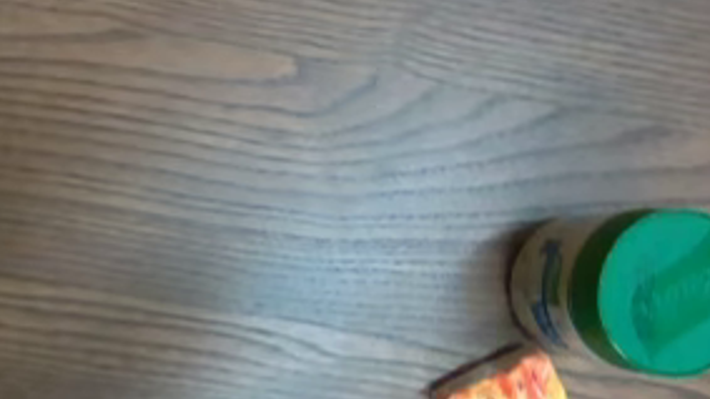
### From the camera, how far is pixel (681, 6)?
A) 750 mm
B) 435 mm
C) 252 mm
B

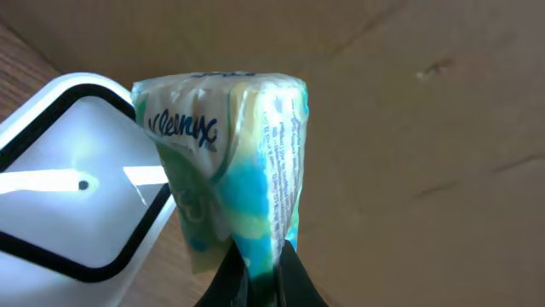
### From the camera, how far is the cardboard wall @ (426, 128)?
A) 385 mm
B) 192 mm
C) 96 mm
B

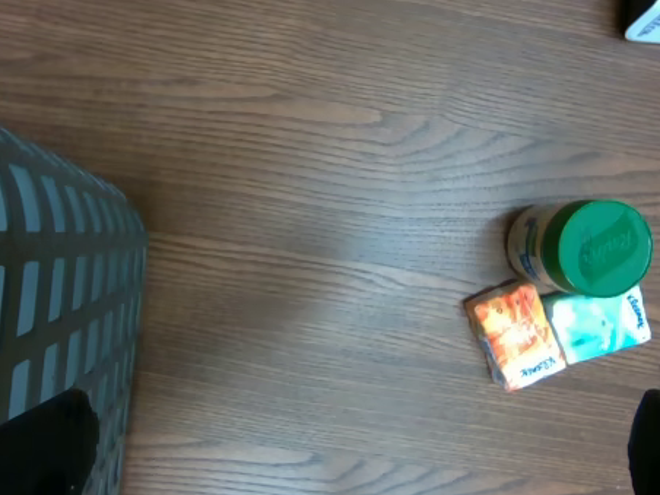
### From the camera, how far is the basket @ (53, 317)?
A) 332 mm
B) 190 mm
B

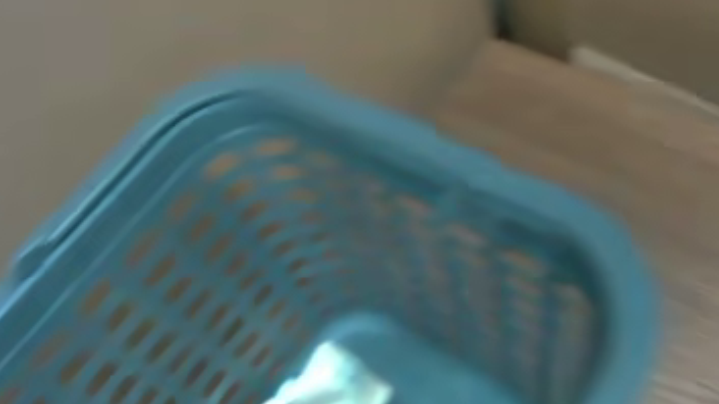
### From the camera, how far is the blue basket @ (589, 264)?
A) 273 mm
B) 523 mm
A

